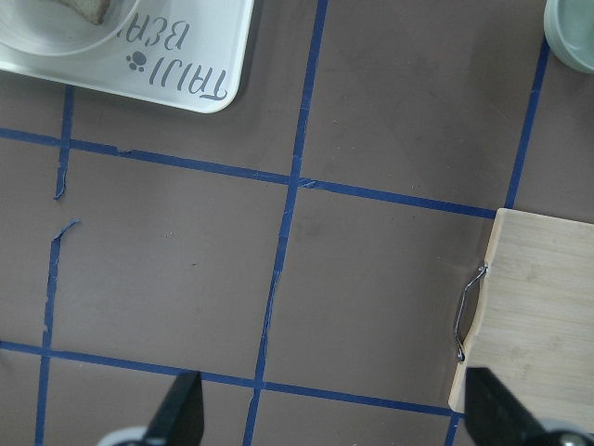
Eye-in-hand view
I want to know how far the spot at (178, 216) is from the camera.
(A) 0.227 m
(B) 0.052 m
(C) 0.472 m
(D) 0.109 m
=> C
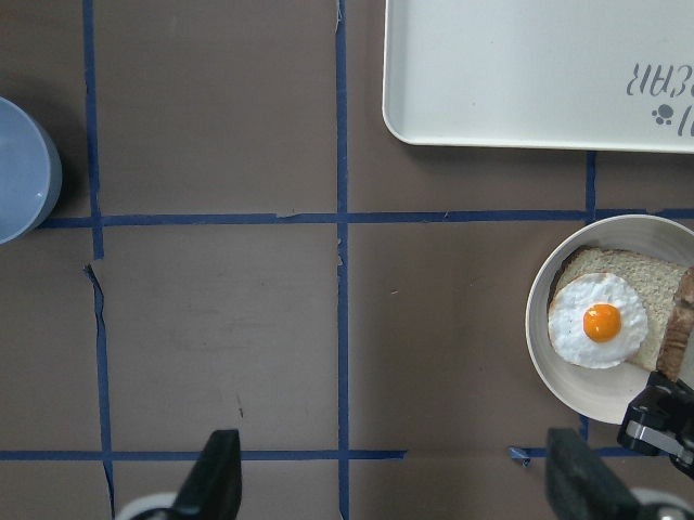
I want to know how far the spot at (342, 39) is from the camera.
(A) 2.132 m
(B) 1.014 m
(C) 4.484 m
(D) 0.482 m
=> D
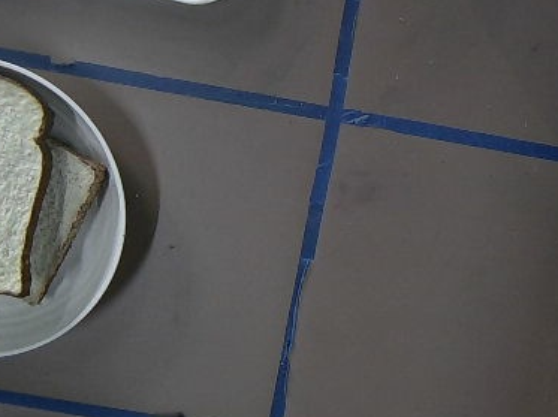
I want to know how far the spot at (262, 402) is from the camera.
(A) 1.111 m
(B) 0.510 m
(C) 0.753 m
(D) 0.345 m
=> B
